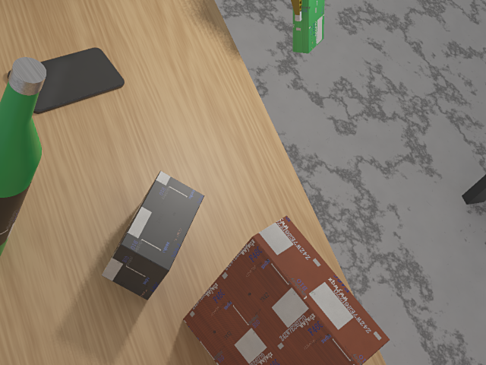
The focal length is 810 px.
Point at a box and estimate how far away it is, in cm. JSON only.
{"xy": [153, 236], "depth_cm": 95.5}
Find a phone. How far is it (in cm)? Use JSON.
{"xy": [76, 79], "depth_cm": 113.5}
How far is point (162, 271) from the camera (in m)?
0.943
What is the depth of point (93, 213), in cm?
103.2
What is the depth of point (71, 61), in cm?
114.9
